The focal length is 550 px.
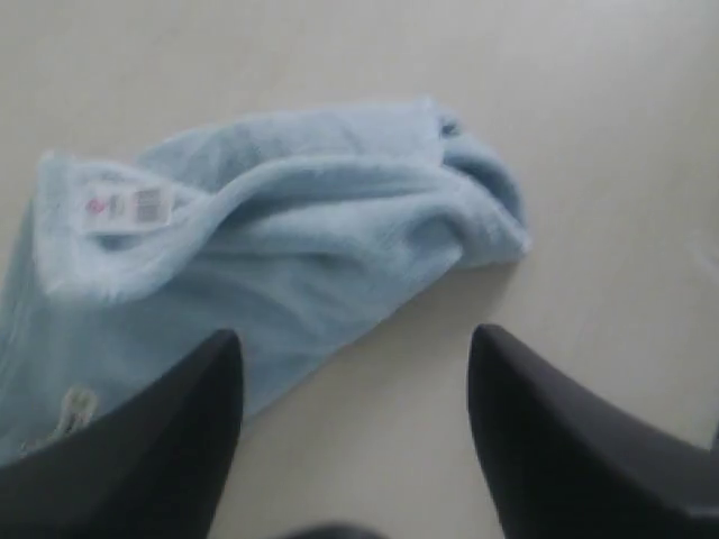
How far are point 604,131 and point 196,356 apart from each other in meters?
0.348

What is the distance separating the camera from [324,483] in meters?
0.314

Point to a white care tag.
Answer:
(129, 206)

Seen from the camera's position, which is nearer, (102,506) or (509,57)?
(102,506)

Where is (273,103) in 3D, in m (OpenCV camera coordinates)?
(-0.058, -0.097, 0.382)

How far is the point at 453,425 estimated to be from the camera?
31.9 cm

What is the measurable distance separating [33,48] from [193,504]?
1.346 ft

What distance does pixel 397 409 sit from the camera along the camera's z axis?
32.1 cm

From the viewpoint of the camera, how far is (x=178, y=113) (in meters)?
0.374

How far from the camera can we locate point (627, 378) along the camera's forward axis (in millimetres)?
330

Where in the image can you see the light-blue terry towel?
[305, 236]

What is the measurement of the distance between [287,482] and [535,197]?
0.232m

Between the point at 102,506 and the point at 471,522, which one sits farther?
the point at 471,522

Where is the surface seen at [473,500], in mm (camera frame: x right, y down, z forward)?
(64, 142, 309)

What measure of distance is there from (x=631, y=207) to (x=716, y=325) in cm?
8.6

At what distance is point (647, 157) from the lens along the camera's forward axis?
369 millimetres

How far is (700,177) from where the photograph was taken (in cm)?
36.7

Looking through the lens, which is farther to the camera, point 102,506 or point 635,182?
point 635,182

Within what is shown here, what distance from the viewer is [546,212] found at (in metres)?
0.358
